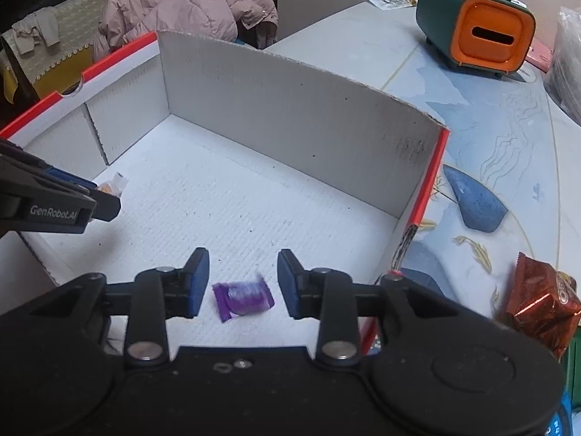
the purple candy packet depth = 218 mm.
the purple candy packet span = 38 mm.
